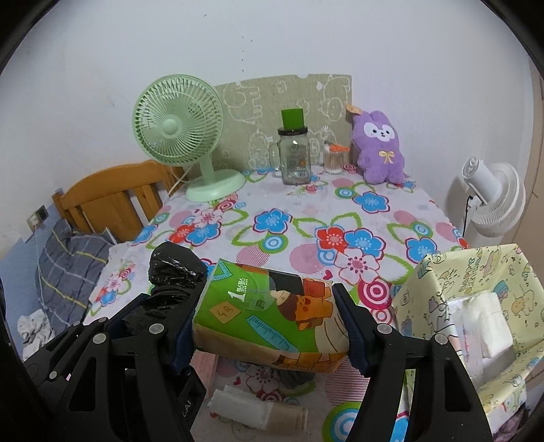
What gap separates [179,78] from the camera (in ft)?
0.984

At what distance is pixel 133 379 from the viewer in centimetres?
6.2

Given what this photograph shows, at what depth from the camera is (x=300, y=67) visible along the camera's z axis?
17.29 inches

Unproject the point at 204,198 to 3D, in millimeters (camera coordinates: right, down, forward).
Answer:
(-168, -88, 510)

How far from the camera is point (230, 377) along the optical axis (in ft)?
0.607

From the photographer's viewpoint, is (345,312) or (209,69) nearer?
(345,312)

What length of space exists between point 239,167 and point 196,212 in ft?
0.816

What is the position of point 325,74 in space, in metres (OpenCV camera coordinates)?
(0.151, -0.440, 0.443)

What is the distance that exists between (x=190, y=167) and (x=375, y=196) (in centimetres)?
57.6

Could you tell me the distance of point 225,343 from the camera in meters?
0.074

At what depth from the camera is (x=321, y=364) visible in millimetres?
77

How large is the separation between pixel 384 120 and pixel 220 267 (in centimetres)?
59.6

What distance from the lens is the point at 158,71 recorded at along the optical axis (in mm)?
435

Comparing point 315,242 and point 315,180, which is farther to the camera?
point 315,180

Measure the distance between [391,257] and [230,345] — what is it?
0.965 feet

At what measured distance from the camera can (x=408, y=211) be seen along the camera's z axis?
0.372 m

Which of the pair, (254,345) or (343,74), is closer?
(254,345)
